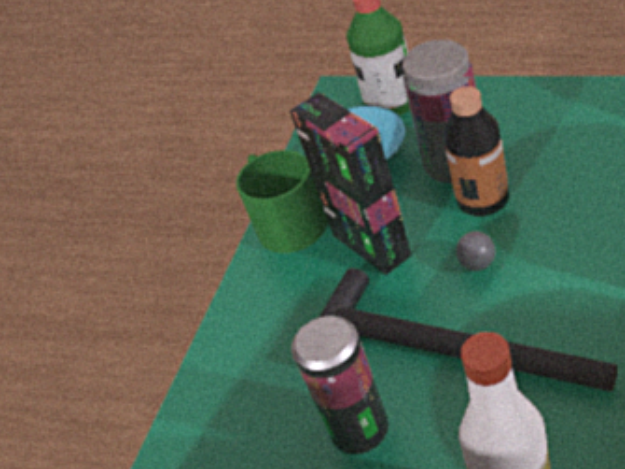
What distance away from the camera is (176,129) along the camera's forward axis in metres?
2.301

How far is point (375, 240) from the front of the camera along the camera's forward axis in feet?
3.018

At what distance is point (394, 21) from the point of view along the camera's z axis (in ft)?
3.535

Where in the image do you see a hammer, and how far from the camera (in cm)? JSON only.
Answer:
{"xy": [454, 339], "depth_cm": 84.4}

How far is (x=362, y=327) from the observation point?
888 millimetres

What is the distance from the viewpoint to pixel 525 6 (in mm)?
2323

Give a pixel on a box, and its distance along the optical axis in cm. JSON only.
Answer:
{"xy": [353, 182], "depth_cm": 87.5}

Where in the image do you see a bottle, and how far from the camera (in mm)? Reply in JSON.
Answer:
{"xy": [506, 454], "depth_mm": 607}
